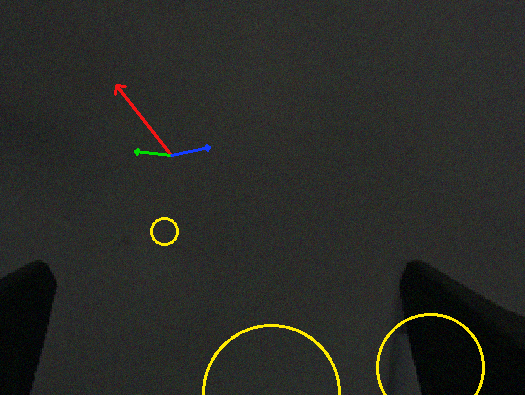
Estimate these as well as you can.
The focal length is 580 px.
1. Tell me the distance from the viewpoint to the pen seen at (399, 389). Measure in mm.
~384 millimeters
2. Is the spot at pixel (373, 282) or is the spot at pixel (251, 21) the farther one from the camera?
the spot at pixel (373, 282)
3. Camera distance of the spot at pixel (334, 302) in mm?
~340 millimeters
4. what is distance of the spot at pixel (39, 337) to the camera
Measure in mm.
~142 millimeters
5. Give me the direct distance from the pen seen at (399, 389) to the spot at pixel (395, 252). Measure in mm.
~100 millimeters
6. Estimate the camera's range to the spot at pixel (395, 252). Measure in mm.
~351 millimeters
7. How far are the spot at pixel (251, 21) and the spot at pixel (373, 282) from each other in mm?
~169 millimeters
